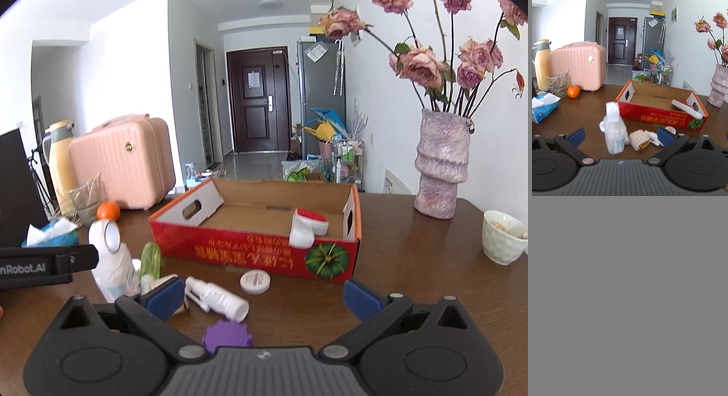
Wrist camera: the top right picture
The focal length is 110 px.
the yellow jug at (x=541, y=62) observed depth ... 47.8 cm
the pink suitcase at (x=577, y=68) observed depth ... 48.8 cm
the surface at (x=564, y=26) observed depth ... 207.3 cm
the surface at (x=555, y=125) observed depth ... 31.7 cm
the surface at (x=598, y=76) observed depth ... 51.8 cm
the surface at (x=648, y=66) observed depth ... 294.0 cm
